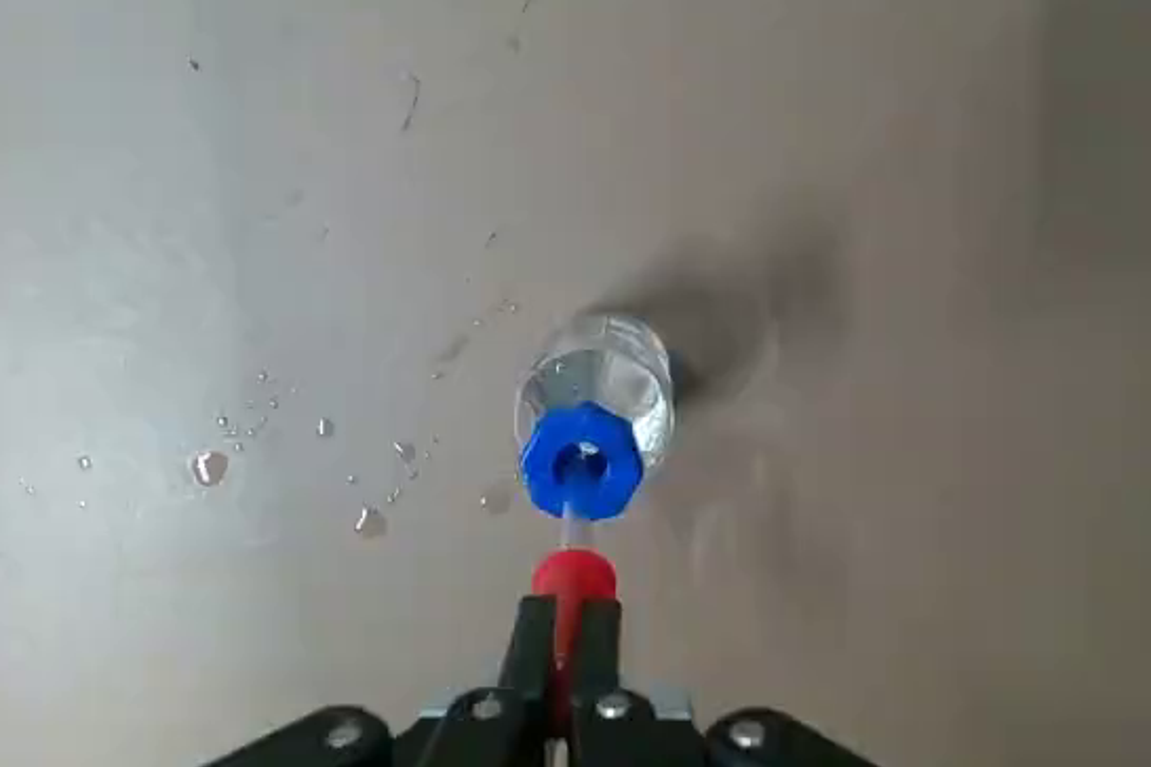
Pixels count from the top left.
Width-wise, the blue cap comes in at 35mm.
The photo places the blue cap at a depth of 246mm.
